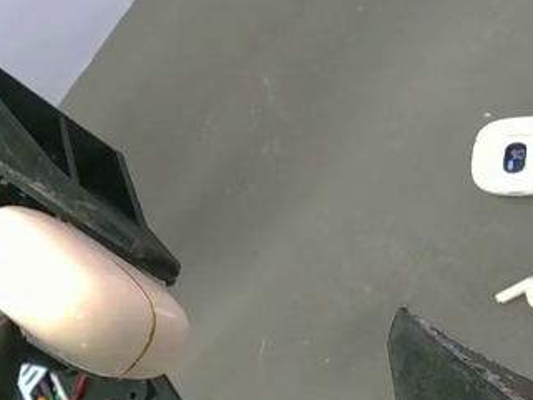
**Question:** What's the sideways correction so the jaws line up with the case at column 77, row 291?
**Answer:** From here, 2.6 cm left.

